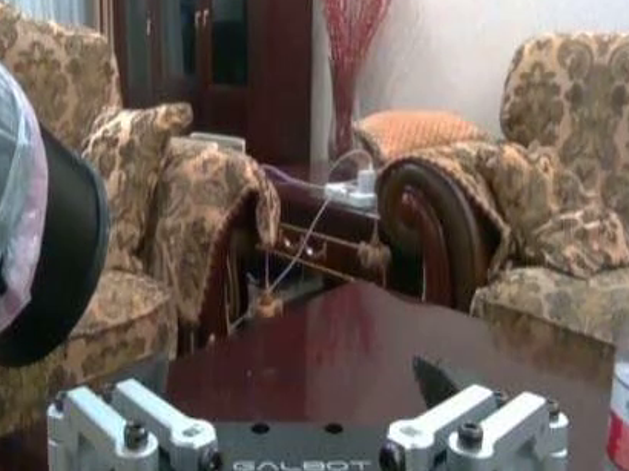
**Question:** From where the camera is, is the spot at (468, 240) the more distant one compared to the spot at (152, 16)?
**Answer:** no

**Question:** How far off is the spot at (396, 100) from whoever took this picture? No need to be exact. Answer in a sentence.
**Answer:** I'd say 8 ft.

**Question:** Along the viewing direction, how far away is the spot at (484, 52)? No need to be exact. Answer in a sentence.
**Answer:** Its depth is about 7 ft.

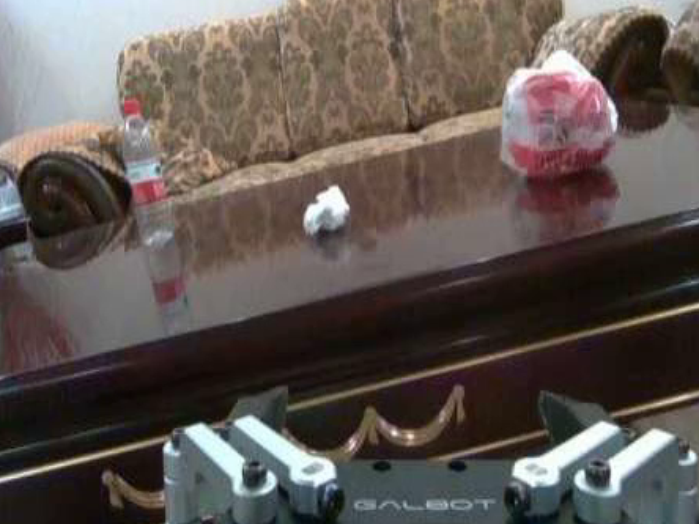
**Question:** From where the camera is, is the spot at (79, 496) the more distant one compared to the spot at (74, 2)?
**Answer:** no

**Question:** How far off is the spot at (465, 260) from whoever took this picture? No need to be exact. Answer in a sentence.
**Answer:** I'd say 2 ft.

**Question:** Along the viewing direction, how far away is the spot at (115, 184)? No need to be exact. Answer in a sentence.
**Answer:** Its depth is about 6 ft.

